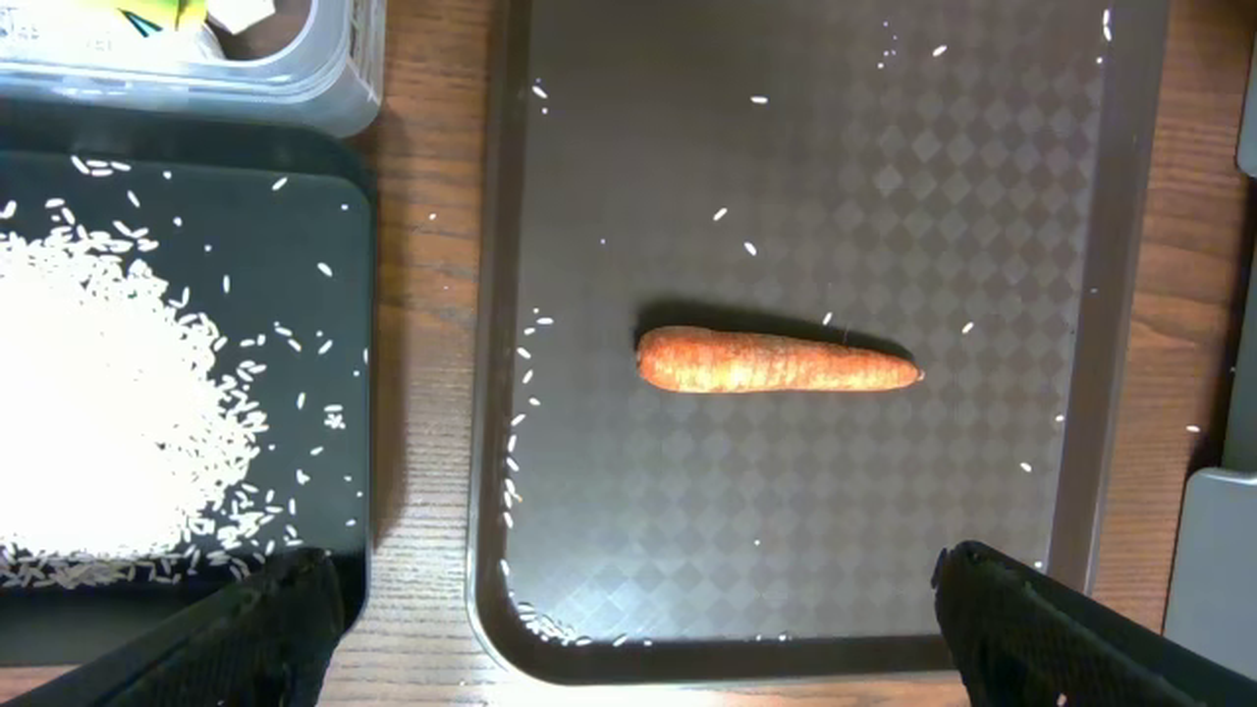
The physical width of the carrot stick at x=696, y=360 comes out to 0.023 m.
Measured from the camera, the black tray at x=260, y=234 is 0.247 m away.
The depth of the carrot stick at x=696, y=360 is 0.262 m.
